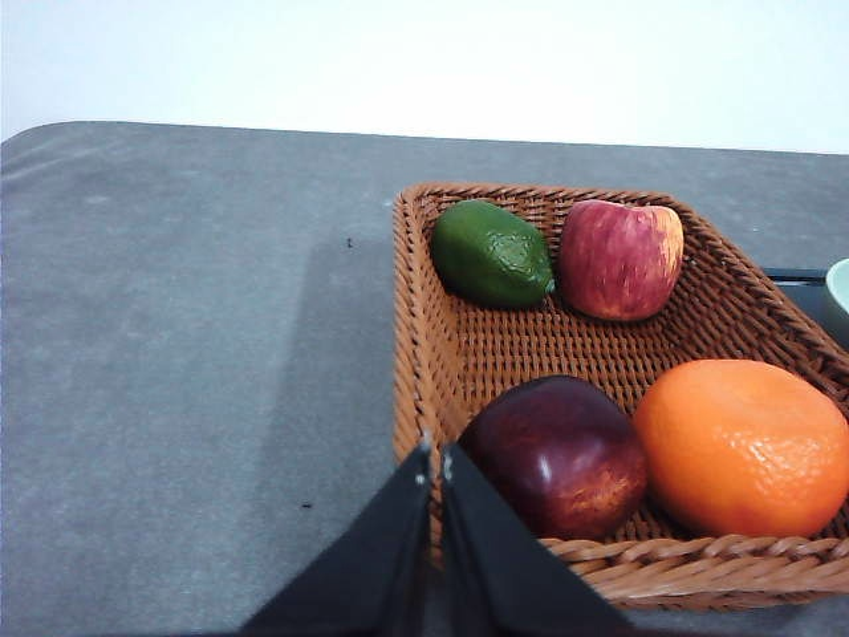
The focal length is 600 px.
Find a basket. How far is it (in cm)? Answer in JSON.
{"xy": [460, 352], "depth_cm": 33.3}
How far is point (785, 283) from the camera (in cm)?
44.6
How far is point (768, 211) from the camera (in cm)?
57.5
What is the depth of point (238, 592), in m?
0.220
